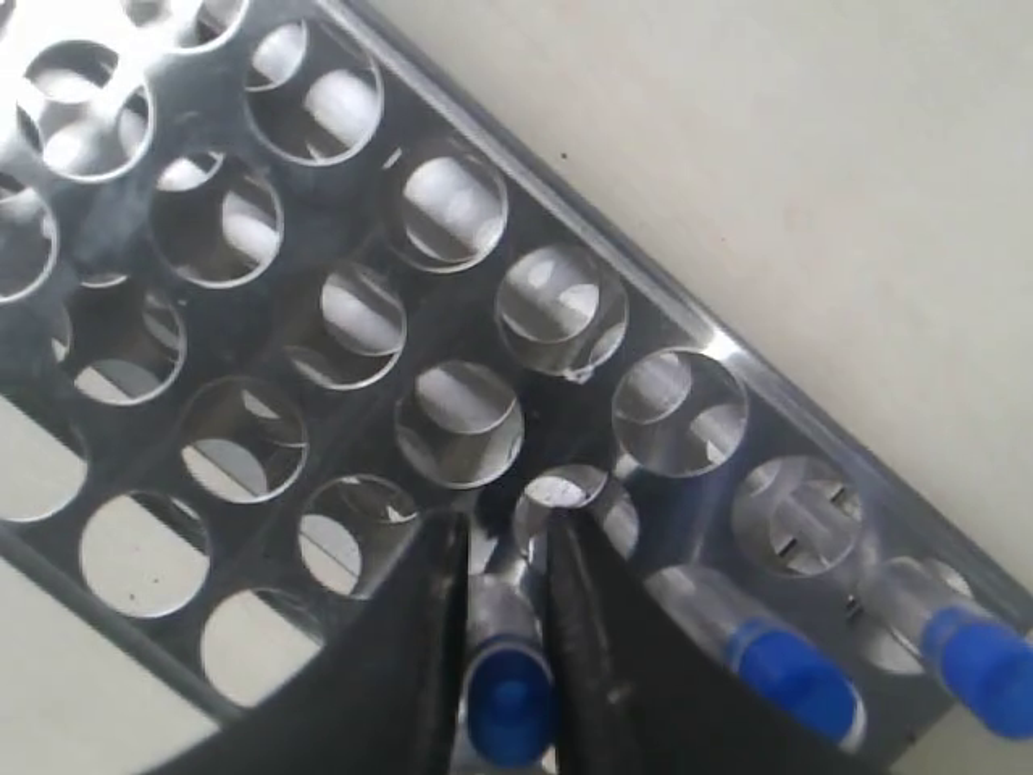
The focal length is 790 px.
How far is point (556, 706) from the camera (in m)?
0.10
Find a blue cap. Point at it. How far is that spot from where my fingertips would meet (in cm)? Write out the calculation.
Where the fingertips would meet: at (510, 566), depth ≈ 12.0 cm
Blue cap: at (510, 725), depth ≈ 9.2 cm
Forward = object depth - fingertip depth = 9.2 - 12.0 = -2.8 cm
Right of the fingertips ≈ 0.0 cm
Down from the fingertips ≈ 1.1 cm
Total distance = √(forward² + right² + down²) = √((-2.8)² + 0.0² + 1.1²) = 3.0 cm
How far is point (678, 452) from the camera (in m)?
0.14
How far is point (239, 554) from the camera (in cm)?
13.8
